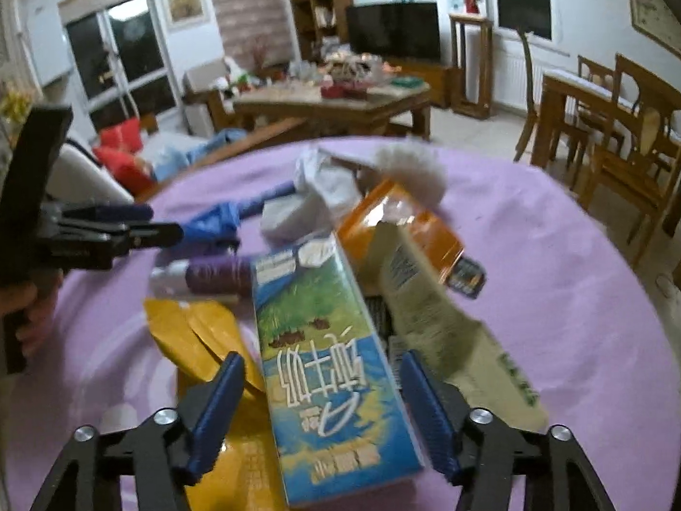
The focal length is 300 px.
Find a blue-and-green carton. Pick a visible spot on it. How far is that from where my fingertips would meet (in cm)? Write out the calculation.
Where the fingertips would meet: at (321, 369), depth: about 12.9 cm
Blue-and-green carton: at (333, 364), depth: about 11.3 cm
Ahead = object depth - fingertip depth = 11.3 - 12.9 = -1.6 cm
Right of the fingertips: about 0.4 cm
Down from the fingertips: about -0.7 cm
Distance = sqrt(ahead^2 + right^2 + down^2) = sqrt((-1.6)^2 + 0.4^2 + (-0.7)^2) = 1.8 cm
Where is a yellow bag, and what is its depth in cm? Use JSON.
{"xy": [241, 469], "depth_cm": 12.2}
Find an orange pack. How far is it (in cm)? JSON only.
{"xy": [432, 237], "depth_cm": 19.1}
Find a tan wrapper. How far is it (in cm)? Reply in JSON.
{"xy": [442, 340], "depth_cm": 13.7}
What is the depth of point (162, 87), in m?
2.53
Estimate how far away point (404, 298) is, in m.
0.16
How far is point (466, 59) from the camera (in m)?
2.19
